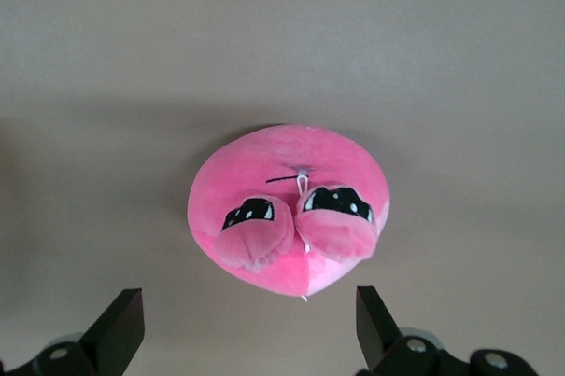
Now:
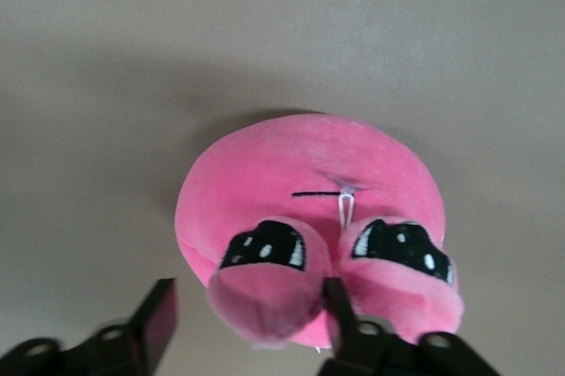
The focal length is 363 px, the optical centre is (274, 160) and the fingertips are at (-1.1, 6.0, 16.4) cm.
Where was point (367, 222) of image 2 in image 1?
[313, 189]
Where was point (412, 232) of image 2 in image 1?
[343, 192]
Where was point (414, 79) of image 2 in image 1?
[356, 89]
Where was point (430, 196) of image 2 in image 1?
[369, 172]
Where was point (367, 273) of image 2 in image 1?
[312, 219]
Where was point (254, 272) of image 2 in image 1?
[242, 226]
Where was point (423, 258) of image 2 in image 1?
[349, 206]
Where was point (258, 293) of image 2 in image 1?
[245, 237]
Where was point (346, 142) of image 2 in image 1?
[302, 141]
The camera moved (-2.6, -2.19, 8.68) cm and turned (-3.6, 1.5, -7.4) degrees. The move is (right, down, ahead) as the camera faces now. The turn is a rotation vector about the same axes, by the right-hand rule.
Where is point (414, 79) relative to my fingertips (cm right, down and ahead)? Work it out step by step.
Same point in image 1: (356, 89)
Lens distortion: small
With the camera's turn undone = (356, 89) rotated by (3.6, -1.5, 7.4) degrees = (357, 76)
Shift in x = 357 - 414 = -57 px
Pixels from centre = 357 - 274 = 83 px
Depth = (focal length * move right - pixels from centre * move ahead) / shift = (363 * (-2.6) - 83 * 8.68) / (-57) = (-943.8 - 720.44) / (-57) = -1664.24 / (-57) = 29.2 cm
Right of the camera = (x - centre x) * depth / focal length = (414 - 274) * 29.2 / 363 = 11.3 cm
Down from the camera = (y - centre y) * depth / focal length = (79 - 160) * 29.2 / 363 = -6.5 cm
From the fingertips = (right, down, depth) - fingertips = (11.3, -6.5, 29.2) - (-1.1, 6.0, 16.4) = (12.4, -12.5, 12.8) cm
Is that point where the fingertips would close? no
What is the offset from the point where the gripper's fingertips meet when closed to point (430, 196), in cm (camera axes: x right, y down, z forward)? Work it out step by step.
Same point in image 1: (369, 172)
Lens distortion: small
With the camera's turn undone = (369, 172) rotated by (3.6, -1.5, 7.4) degrees = (358, 161)
Shift in x = 358 - 430 = -72 px
Pixels from centre = 358 - 274 = 84 px
Depth = (focal length * move right - pixels from centre * move ahead) / shift = (363 * (-2.6) - 84 * 8.68) / (-72) = (-943.8 - 729.12) / (-72) = -1672.92 / (-72) = 23.2 cm
Right of the camera = (x - centre x) * depth / focal length = (430 - 274) * 23.2 / 363 = 10.0 cm
Down from the camera = (y - centre y) * depth / focal length = (196 - 160) * 23.2 / 363 = 2.3 cm
From the fingertips = (right, down, depth) - fingertips = (10.0, 2.3, 23.2) - (-1.1, 6.0, 16.4) = (11.1, -3.7, 6.8) cm
Is that point where the fingertips would close? no
